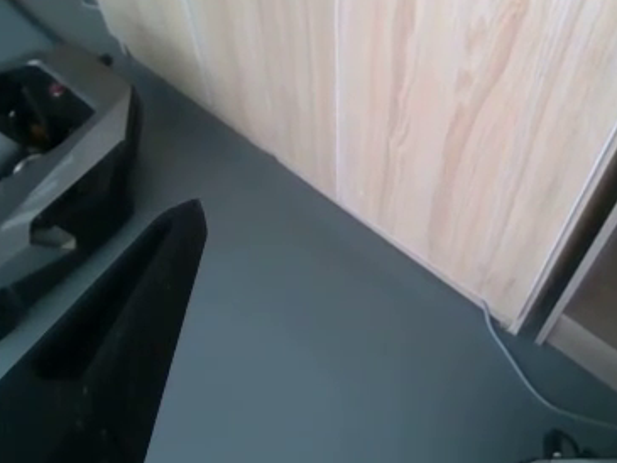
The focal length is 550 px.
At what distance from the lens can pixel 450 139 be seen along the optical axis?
0.777 metres

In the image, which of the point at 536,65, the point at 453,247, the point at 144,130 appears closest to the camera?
the point at 536,65

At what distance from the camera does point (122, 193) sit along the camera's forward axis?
1.078m

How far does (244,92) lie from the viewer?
1079 mm

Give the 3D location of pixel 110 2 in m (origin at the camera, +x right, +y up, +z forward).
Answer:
(-0.409, 0.479, 1.223)

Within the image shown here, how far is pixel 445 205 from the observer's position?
869 millimetres

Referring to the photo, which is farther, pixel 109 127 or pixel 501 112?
pixel 109 127

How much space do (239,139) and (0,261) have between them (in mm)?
601

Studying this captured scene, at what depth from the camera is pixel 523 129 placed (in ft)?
2.239

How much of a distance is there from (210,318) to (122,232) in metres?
0.257

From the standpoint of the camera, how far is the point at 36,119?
1.078 metres

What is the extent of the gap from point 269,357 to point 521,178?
0.529 metres

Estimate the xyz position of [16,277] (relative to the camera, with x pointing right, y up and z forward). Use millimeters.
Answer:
(-441, -72, 898)

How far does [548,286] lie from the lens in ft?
2.893

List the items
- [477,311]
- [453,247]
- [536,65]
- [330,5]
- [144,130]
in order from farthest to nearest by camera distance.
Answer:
[144,130] → [477,311] → [453,247] → [330,5] → [536,65]

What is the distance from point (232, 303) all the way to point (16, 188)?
0.397 metres

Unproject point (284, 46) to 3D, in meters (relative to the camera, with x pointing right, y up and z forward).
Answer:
(-0.035, 0.296, 0.907)

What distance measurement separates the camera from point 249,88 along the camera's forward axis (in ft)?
3.480

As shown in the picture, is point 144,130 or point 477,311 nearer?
point 477,311

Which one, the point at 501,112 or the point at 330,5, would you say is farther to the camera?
the point at 330,5

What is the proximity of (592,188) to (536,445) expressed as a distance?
46.4 cm

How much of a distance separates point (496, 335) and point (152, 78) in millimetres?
1001

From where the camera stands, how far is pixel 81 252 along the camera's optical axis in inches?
41.16
